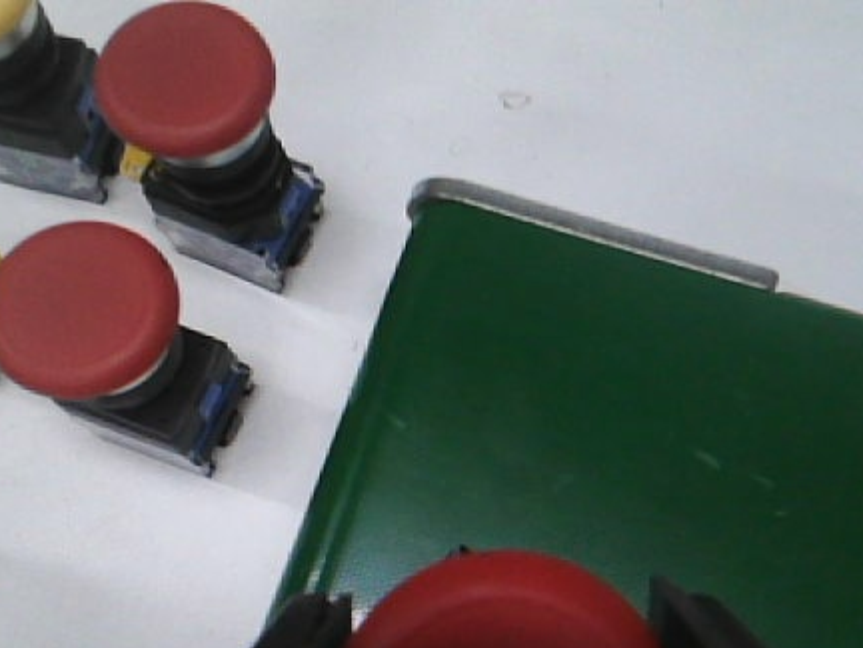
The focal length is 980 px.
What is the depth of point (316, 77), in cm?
29.9
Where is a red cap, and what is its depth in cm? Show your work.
Position in the image: (82, 299)
Opposite edges: (80, 223), (80, 399)
Size in pixels = 399 - 223 = 176 px
Actual size ~ 3.6 cm
Depth = focal length * actual size / size in pixels = 980 * 3.6 / 176 = 20.0 cm
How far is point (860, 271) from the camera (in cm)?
28.8
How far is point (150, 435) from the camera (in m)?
0.229
